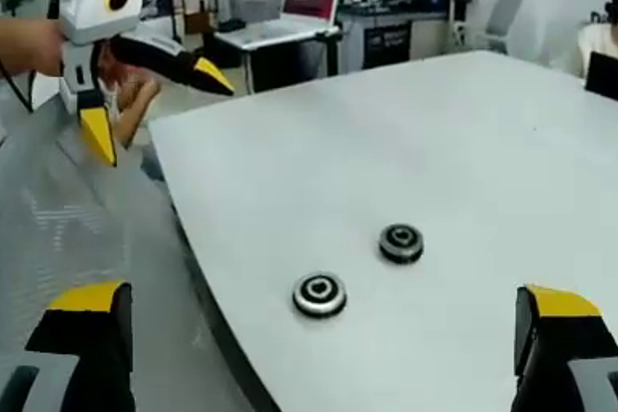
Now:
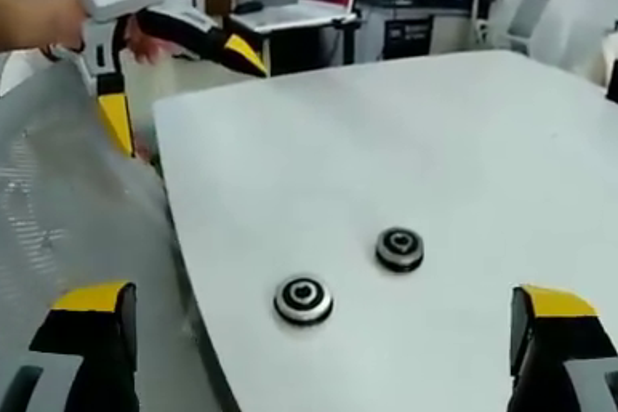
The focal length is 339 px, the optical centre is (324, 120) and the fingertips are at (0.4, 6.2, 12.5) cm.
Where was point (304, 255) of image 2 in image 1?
[313, 254]
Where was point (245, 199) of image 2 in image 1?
[252, 207]
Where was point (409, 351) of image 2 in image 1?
[419, 335]
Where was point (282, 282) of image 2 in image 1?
[299, 280]
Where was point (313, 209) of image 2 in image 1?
[316, 212]
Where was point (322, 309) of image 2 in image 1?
[337, 302]
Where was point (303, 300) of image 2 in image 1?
[319, 295]
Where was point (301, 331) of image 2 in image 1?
[319, 323]
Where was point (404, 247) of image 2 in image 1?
[405, 241]
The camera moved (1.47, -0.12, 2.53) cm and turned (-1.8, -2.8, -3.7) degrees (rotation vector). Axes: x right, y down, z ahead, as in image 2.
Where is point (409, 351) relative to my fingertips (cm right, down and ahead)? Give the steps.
Match in image 1: (419, 335)
Lens distortion: too large to triangulate
Estimated depth ≈ 19.7 cm
Right of the camera ≈ 6.1 cm
Down from the camera ≈ 16.5 cm
Offset = (right, down, depth) - fingertips = (6.1, 16.5, 19.7) - (0.4, 6.2, 12.5) = (5.7, 10.3, 7.2) cm
Between the fingers? no
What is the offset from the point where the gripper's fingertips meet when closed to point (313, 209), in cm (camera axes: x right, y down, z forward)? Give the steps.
Match in image 1: (316, 212)
Lens distortion: small
Without the rotation = (316, 212) rotated by (1.8, 2.8, 3.7) degrees = (327, 200)
Parallax in x = 327 - 313 = 14 px
Pixels from centre = 327 - 324 = 3 px
Depth = (focal length × move right - pixels from centre × move ahead) / parallax = (339 × 1.47 - 3 × 2.53) / 14 = (498.33 - 7.59) / 14 = 490.74 / 14 = 35.1 cm
Right of the camera = (x - centre x) × depth / focal length = (313 - 324) × 35.1 / 339 = -1.1 cm
Down from the camera = (y - centre y) × depth / focal length = (209 - 120) × 35.1 / 339 = 9.2 cm
Offset = (right, down, depth) - fingertips = (-1.1, 9.2, 35.1) - (0.4, 6.2, 12.5) = (-1.5, 3.0, 22.6) cm
Between the fingers? no
